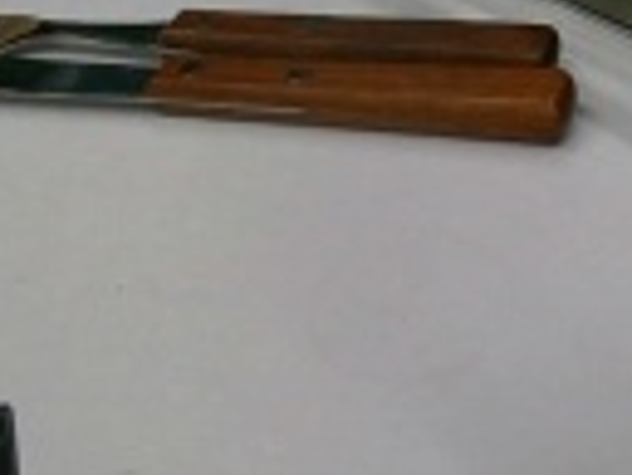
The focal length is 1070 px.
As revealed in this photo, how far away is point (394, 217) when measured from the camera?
21.9 centimetres

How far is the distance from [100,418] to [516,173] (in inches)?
3.83

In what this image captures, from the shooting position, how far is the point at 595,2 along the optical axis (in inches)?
10.08

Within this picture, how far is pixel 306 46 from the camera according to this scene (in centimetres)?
25.4

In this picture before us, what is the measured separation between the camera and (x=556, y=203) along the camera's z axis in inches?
8.40

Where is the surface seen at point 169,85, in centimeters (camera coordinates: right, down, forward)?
(-3.3, -3.5, 25.8)

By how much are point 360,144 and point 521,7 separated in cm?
6.3

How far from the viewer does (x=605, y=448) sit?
0.547 ft

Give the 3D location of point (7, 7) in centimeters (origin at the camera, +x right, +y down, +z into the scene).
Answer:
(-8.5, -6.4, 31.8)

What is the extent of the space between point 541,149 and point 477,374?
6.4 centimetres

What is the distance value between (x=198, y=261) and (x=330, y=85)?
53mm

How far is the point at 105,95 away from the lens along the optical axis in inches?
10.38

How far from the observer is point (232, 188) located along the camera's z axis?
0.236 meters

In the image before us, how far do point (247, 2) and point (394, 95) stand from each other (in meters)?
0.077

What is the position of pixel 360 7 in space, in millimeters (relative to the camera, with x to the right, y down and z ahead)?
(12, -59, 285)

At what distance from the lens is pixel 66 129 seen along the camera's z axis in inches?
10.45

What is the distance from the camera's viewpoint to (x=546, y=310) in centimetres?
19.2
